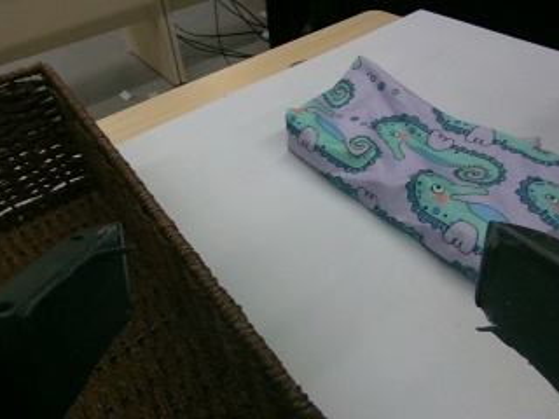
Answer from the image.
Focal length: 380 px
the cloth located at <434, 164> observed depth: 0.33 m
depth at the spot at <151, 393>: 0.23 m
the spot at <551, 395> depth estimate: 0.23 m
the spot at <48, 23> camera range: 1.36 m
